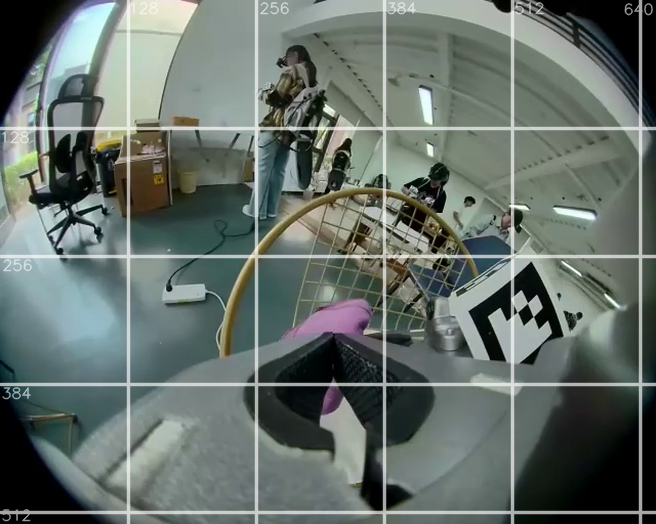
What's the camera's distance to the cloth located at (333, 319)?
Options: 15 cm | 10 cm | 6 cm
15 cm
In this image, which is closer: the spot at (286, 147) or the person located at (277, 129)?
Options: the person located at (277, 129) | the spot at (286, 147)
the person located at (277, 129)
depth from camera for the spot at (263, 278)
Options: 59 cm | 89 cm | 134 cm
89 cm
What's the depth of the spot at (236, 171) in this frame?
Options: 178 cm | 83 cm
178 cm
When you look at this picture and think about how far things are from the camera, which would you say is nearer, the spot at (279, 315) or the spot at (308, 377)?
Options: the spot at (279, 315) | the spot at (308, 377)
the spot at (308, 377)
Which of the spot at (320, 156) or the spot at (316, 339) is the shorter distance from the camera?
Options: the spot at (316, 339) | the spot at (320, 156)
the spot at (316, 339)
